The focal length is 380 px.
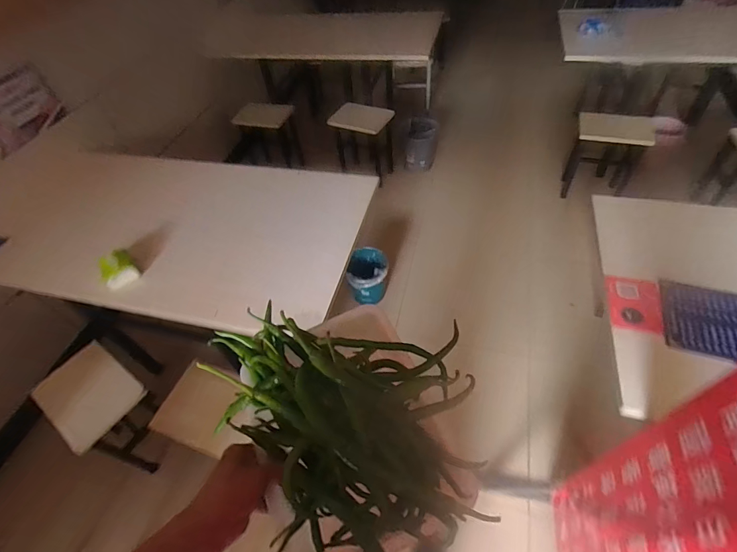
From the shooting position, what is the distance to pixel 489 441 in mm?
1480

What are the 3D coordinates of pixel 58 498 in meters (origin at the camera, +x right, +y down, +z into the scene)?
(-1.149, 0.827, 1.396)

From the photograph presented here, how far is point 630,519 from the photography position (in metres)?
0.76

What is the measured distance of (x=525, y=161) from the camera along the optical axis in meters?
2.54

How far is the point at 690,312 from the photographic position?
88.8 centimetres

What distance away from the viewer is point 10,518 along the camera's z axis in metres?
1.35

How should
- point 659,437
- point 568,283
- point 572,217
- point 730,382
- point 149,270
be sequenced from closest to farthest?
point 730,382 < point 659,437 < point 149,270 < point 568,283 < point 572,217

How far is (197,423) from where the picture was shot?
127.7 cm

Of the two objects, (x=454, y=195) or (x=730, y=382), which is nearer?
(x=730, y=382)

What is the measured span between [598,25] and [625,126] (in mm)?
595

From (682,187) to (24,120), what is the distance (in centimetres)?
319.8

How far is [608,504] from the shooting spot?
85.1 cm

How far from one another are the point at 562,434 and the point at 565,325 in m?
0.50

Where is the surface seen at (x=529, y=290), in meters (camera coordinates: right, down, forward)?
(0.814, 0.075, 1.899)

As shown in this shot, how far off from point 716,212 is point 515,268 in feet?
3.24

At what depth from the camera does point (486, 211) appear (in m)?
2.23

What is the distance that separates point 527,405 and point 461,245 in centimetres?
90.0

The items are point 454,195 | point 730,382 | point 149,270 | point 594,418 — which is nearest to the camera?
point 730,382

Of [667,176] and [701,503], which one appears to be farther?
[667,176]

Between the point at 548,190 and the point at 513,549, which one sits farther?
the point at 548,190

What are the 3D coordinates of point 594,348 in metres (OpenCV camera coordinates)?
(0.929, 0.299, 1.549)

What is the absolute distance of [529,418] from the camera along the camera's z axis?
4.917 ft

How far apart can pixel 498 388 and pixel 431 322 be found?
42.1 cm
